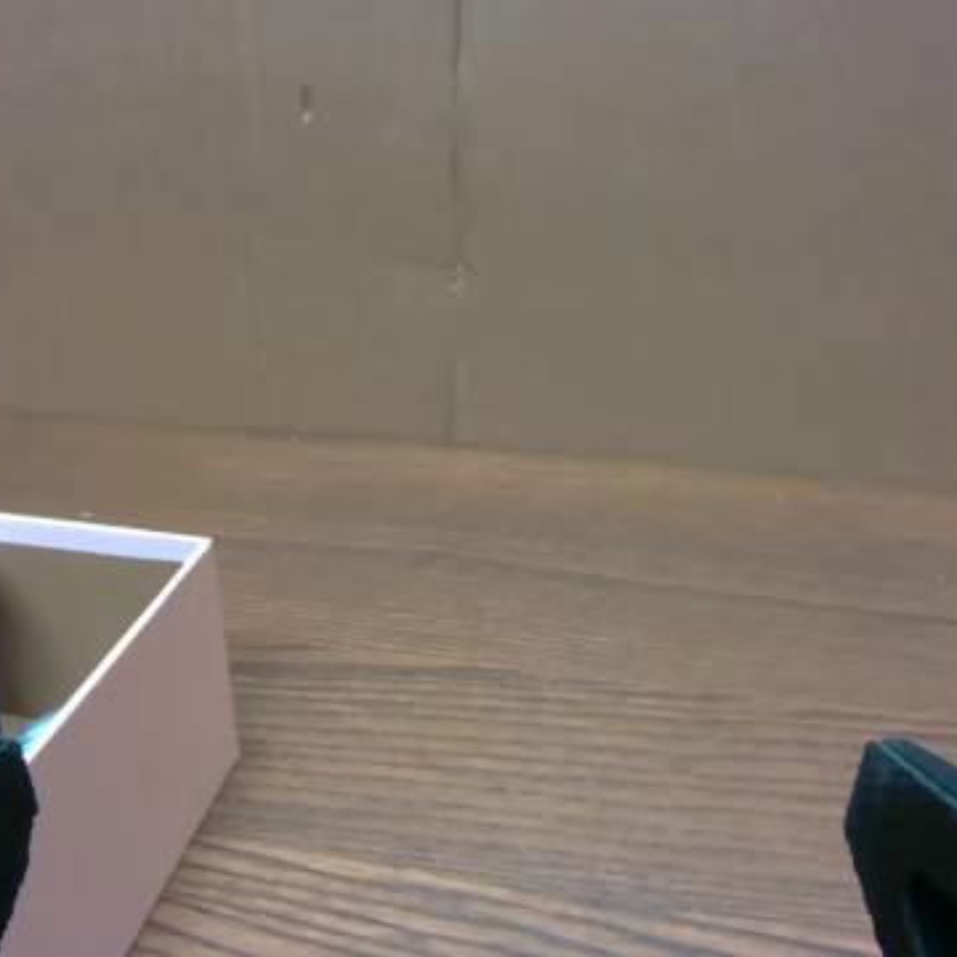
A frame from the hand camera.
**do i go right to grab the box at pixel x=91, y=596? Write 1 for yes and 0 for no.**
0

**Along the approach direction, how far is the box past the fingertips (inches)? Number only.**
8.4

